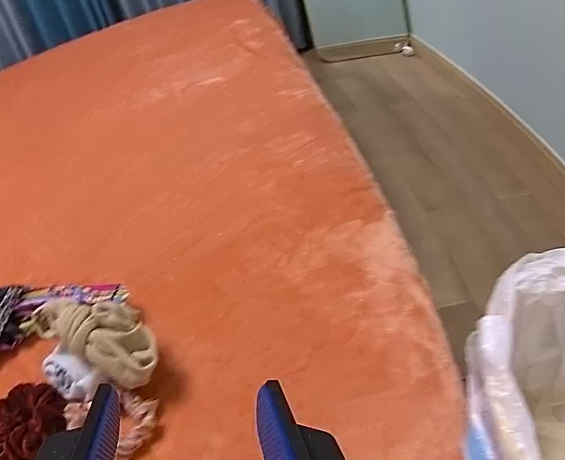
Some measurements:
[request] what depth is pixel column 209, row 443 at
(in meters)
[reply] 0.286
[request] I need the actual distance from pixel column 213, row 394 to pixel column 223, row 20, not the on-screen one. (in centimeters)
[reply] 104.6
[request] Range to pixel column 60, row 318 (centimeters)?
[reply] 30.1
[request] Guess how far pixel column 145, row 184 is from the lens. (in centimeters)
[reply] 55.1
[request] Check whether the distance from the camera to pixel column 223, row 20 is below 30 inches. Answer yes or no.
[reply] No
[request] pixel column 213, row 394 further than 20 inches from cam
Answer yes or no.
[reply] No
